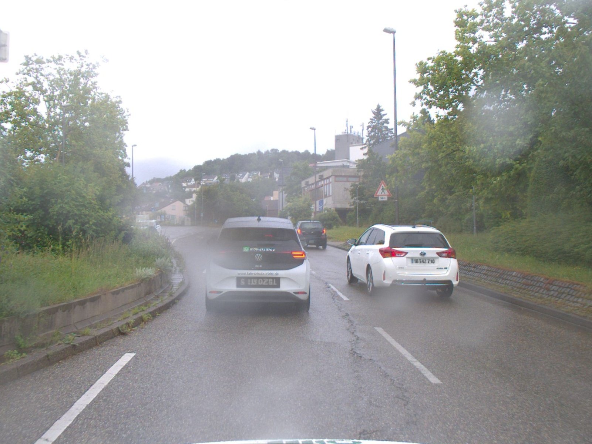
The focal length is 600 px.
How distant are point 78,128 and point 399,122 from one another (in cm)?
3377

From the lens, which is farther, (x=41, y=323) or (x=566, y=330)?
(x=566, y=330)

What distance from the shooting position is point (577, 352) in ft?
24.2

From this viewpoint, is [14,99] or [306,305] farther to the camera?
[14,99]

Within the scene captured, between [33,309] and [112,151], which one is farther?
[112,151]

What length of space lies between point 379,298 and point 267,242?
357 cm

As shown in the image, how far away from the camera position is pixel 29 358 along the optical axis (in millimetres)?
6001

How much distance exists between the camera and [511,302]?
12018 millimetres

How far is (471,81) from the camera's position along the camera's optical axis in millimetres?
21532

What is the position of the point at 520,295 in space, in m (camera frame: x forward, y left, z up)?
(11.92, -4.44, -1.39)

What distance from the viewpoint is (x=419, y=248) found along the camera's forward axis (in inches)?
451

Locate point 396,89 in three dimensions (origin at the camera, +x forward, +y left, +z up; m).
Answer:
(28.77, -4.81, 6.06)

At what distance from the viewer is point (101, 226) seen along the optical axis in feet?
41.6

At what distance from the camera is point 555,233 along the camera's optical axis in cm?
1466

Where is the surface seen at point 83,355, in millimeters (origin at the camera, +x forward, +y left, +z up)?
(6543, 2341, -1401)

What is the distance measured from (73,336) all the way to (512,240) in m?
13.4

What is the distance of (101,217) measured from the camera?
12.6 m

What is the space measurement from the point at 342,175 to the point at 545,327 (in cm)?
6875

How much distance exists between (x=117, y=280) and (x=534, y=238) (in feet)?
36.1

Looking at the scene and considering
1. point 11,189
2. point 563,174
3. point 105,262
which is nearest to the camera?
point 11,189

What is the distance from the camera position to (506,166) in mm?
20624

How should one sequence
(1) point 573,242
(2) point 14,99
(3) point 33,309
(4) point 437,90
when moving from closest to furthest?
(3) point 33,309
(1) point 573,242
(4) point 437,90
(2) point 14,99

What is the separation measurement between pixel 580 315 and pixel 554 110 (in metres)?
6.88
